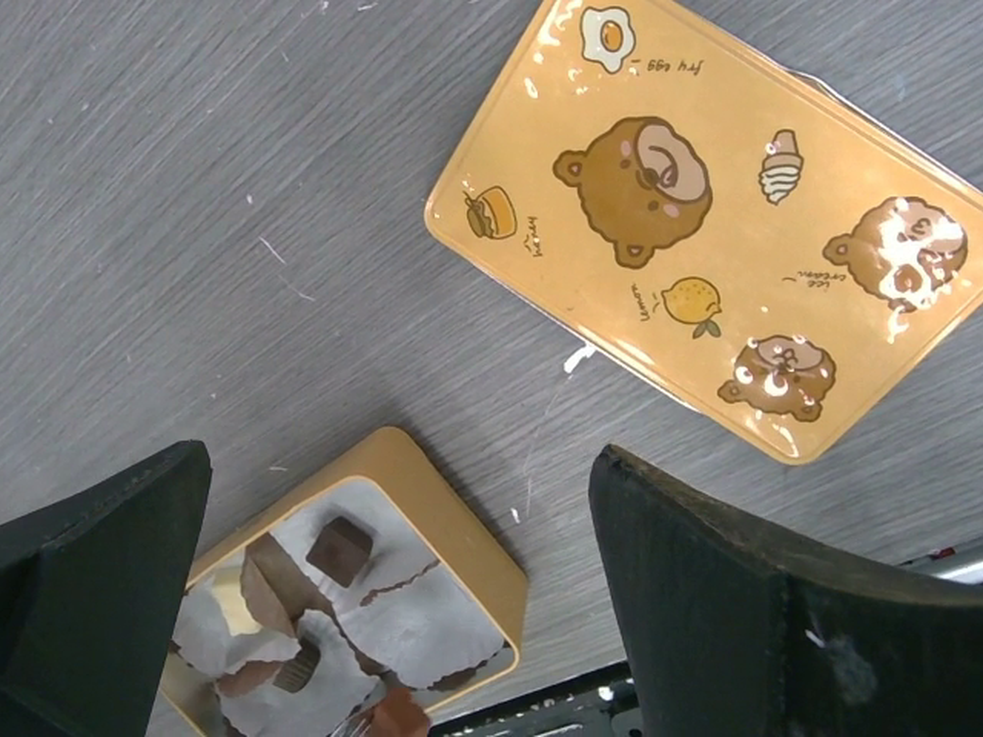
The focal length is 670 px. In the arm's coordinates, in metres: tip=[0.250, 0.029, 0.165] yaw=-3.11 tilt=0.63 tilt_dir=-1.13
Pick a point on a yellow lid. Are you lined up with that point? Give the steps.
Yellow lid: pixel (747, 231)
Going straight down, the gripper lands at: (495, 314)
Error right in the picture ≈ 0.094 m
Error up in the picture ≈ 0.040 m
Picture right, in the arm's axes = (cos(yaw), sin(yaw)) = (cos(-3.11), sin(-3.11)) = (-1.000, -0.032)
Picture up, in the arm's axes = (-sin(yaw), cos(yaw)) = (0.032, -1.000)
Move = error right · picture right + error up · picture up = 0.094 · (-1.000, -0.032) + 0.040 · (0.032, -1.000) = (-0.093, -0.043) m
Goal = tip + move = (0.250, 0.029) + (-0.093, -0.043) = (0.157, -0.014) m
Length of the move = √((-0.093)² + (-0.043)²) = 0.102 m
Lined up (within 0.02 m)? 0.102 ≥ 0.02, so no
